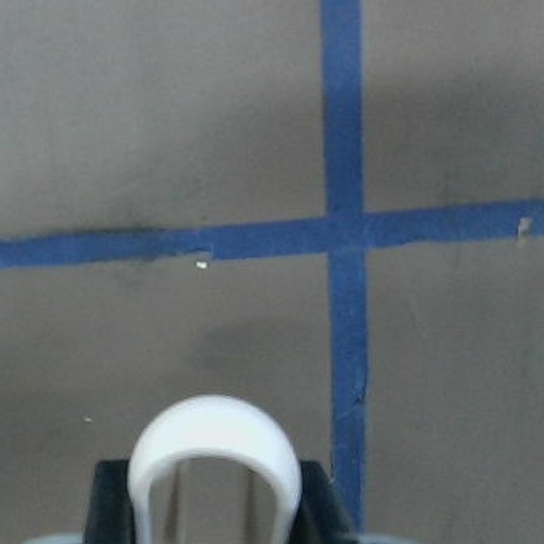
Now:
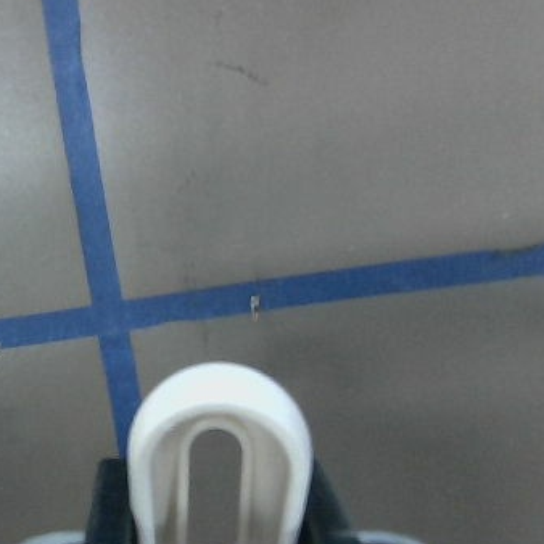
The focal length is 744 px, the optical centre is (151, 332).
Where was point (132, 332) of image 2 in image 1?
[369, 251]
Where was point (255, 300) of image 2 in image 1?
[524, 222]
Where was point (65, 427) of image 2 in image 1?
[274, 354]
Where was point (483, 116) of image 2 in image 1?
out of view
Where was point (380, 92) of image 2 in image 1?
out of view
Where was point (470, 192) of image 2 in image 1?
out of view
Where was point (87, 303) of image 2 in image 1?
[320, 213]
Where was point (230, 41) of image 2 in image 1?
out of view
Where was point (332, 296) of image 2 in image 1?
out of view
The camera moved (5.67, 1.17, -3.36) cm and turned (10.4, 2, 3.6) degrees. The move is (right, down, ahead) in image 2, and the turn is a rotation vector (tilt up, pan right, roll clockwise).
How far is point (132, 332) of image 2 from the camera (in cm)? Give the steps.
Match in image 1: (369, 251)
Lens distortion: small
Corrected for the turn = (369, 251) rotated by (-10.4, -2, -3.6) degrees = (339, 374)
Shift in x = 339 - 132 = 207 px
Pixels from centre = 339 - 151 = 188 px
Depth = (focal length * move right - pixels from centre * move ahead) / shift = (744 * 5.67 - 188 * (-3.36)) / 207 = (4218.48 - (-631.68)) / 207 = 4850.16 / 207 = 23.4 cm
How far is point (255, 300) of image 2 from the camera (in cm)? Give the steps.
Match in image 1: (524, 222)
Lens distortion: small
Corrected for the turn = (524, 222) rotated by (-10.4, -2, -3.6) degrees = (484, 337)
Shift in x = 484 - 255 = 229 px
Pixels from centre = 484 - 151 = 333 px
Depth = (focal length * move right - pixels from centre * move ahead) / shift = (744 * 5.67 - 333 * (-3.36)) / 229 = (4218.48 - (-1118.88)) / 229 = 5337.36 / 229 = 23.3 cm
